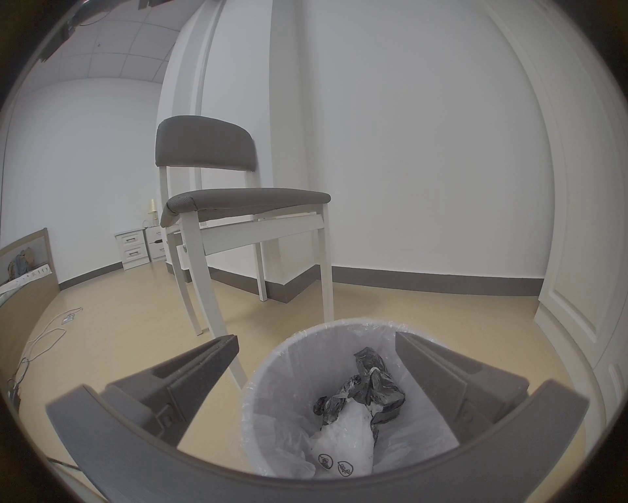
**Question:** Quick one: point (452, 307) nearer the lens than point (245, 257)?
**Answer:** yes

**Question:** Measure point (378, 196) to point (245, 257), straight line. (Unit: meters) Just the number.
**Answer:** 0.710

**Question:** Find the real distance, not the image one, between point (399, 231) and point (452, 307). (Unit: meters) Just the number.
**Answer:** 0.401

**Question:** Estimate the real-world distance between point (232, 390) and point (317, 359). (Unit: meters) Just the number.
**Answer:** 0.308

